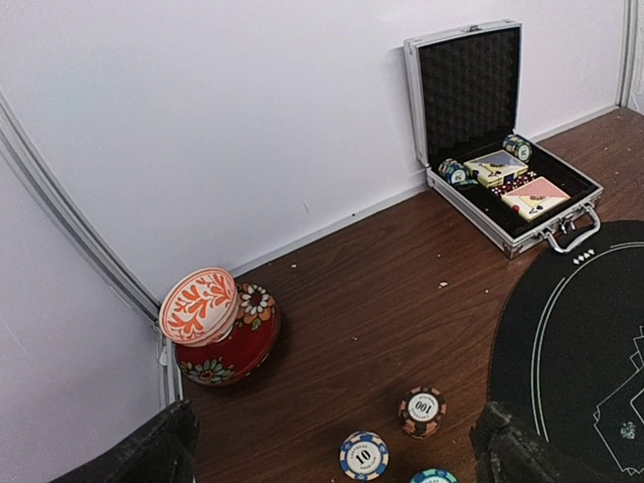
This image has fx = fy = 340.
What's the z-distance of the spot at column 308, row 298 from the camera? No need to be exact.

45 centimeters

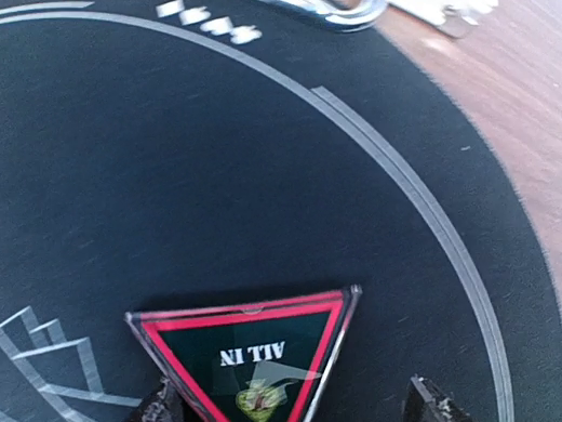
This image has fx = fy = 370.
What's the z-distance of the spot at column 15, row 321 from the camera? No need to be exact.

9 centimeters

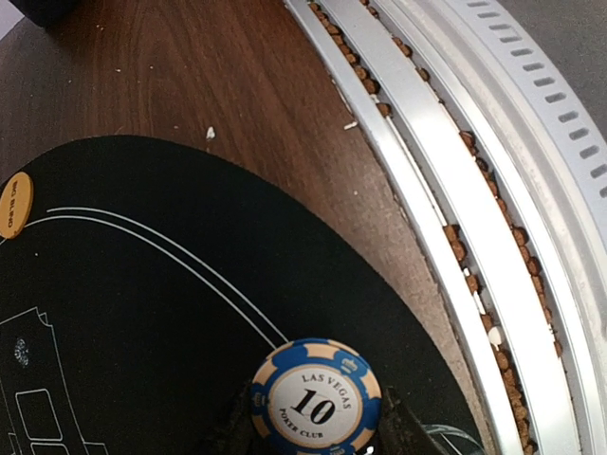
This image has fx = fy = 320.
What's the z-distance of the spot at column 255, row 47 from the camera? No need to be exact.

16 centimeters

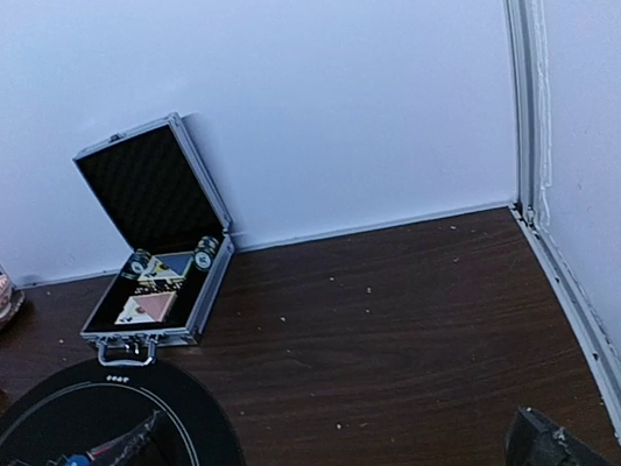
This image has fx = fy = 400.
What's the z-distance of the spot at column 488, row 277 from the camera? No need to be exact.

44 centimeters

